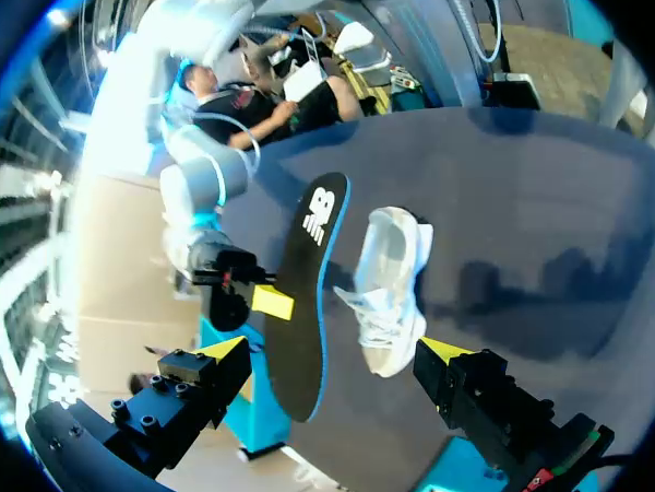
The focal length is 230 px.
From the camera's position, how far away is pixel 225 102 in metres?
1.058

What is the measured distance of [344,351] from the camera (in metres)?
0.461

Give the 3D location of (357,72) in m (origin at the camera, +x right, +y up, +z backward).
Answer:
(0.216, 1.316, -1.382)

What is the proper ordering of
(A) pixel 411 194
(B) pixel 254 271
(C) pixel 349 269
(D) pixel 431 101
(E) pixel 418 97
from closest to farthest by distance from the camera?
1. (B) pixel 254 271
2. (A) pixel 411 194
3. (C) pixel 349 269
4. (D) pixel 431 101
5. (E) pixel 418 97

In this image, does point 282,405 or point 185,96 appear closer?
point 282,405

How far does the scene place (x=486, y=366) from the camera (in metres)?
0.056

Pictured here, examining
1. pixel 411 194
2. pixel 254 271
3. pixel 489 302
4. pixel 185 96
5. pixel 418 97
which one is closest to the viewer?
pixel 254 271

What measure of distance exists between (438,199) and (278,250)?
17.68 inches

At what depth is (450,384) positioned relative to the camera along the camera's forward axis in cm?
6.6

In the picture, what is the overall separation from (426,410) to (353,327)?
232mm

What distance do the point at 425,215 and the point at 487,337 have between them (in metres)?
0.244

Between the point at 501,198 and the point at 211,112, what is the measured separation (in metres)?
1.385

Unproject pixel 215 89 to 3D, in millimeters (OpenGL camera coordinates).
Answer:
(-685, 958, -1045)

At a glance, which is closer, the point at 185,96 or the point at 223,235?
the point at 223,235

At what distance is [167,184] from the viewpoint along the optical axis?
31.6 centimetres

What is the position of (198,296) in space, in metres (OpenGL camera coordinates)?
(-1.117, -0.428, -1.734)

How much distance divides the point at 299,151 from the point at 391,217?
474mm

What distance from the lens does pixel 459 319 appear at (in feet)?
1.069

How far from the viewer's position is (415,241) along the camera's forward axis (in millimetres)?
325

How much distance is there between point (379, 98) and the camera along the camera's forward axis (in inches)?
58.53

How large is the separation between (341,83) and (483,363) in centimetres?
125.1

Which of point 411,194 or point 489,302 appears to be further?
point 411,194

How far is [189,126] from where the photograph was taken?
0.433 m
